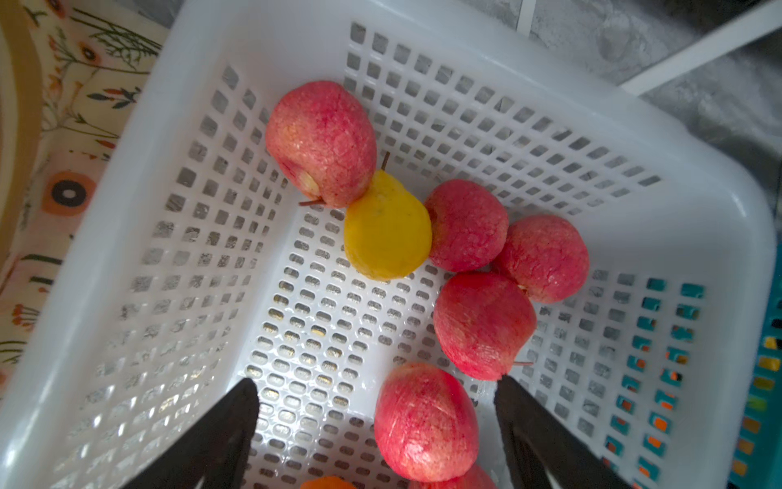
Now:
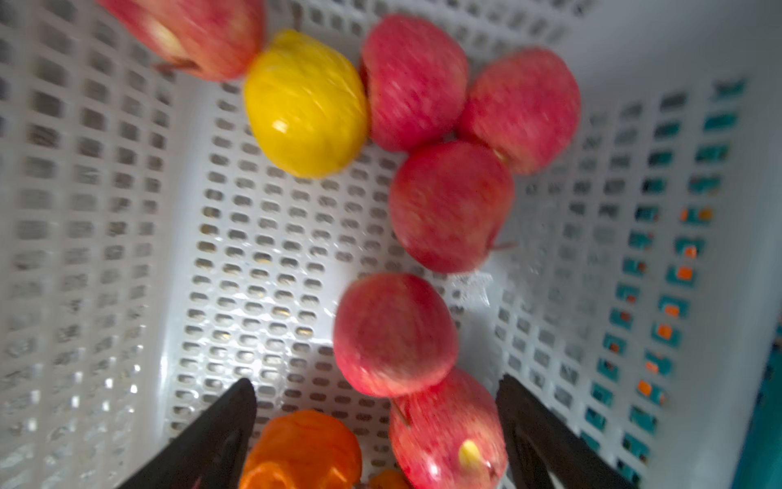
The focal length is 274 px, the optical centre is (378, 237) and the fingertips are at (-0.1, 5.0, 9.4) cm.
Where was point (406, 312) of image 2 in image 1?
[444, 410]
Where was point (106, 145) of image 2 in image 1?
[229, 235]
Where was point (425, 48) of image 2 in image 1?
[481, 211]
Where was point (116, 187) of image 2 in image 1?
[228, 265]
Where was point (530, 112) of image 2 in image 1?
[553, 268]
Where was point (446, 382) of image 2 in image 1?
[466, 475]
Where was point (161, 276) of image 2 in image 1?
[237, 334]
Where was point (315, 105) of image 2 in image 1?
[398, 234]
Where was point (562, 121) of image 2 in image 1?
[575, 278]
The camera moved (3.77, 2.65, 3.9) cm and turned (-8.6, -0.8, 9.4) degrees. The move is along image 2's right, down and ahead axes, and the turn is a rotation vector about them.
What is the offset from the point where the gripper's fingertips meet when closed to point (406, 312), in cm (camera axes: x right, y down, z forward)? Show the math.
In image 1: (444, 410)
Lens distortion: small
Without the rotation = (444, 410) rotated by (8.6, 0.8, -9.4) degrees = (465, 346)
Disparity in x = 465 - 406 = 59 px
Pixels from centre = 465 - 378 = 87 px
Depth = (focal length * move right - pixels from centre * move ahead) / disparity = (274 * 3.77 - 87 * 3.9) / 59 = (1032.98 - 339.3) / 59 = 693.68 / 59 = 11.8 cm
Right of the camera ≈ 1.2 cm
Down from the camera ≈ 3.0 cm
From the fingertips = (right, down, depth) - fingertips = (1.2, 3.0, 11.8) - (-0.1, 5.0, 9.4) = (1.3, -2.0, 2.4) cm
If I closed now, would that point be between the fingertips? no
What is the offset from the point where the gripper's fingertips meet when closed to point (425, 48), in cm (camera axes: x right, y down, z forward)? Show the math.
In image 1: (481, 211)
Lens distortion: small, but non-square pixels can throw off triangulation
Depth by eye ≈ 11.3 cm
Right of the camera ≈ 2.0 cm
Down from the camera ≈ -7.3 cm
From the fingertips = (right, down, depth) - fingertips = (2.0, -7.3, 11.3) - (-0.1, 5.0, 9.4) = (2.1, -12.3, 1.9) cm
If I closed now, would that point be between the fingertips? no
